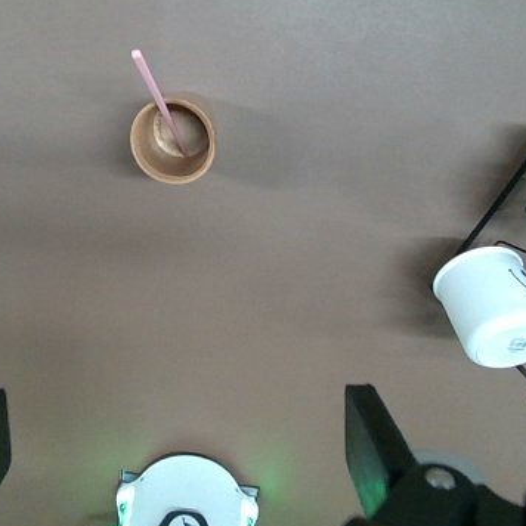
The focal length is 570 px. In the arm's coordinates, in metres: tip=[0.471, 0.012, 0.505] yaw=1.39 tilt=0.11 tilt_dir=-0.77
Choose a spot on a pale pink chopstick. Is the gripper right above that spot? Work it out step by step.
Pale pink chopstick: at (172, 126)
Going straight down, the gripper lands at: (228, 147)
Offset right in the image ≈ -0.053 m
Offset up in the image ≈ 0.033 m
Image right, in the arm's axes = (cos(yaw), sin(yaw)) = (cos(1.39), sin(1.39)) = (0.180, 0.984)
Image up, in the arm's axes = (-sin(yaw), cos(yaw)) = (-0.984, 0.180)
Move = offset right × image right + offset up × image up = -0.053 × (0.180, 0.984) + 0.033 × (-0.984, 0.180) = (-0.042, -0.046) m
Target = tip + move = (0.471, 0.012) + (-0.042, -0.046) = (0.429, -0.034) m
Distance to move = √((-0.042)² + (-0.046)²) = 0.062 m
Lined up (within 0.02 m)? 0.062 ≥ 0.02, so no
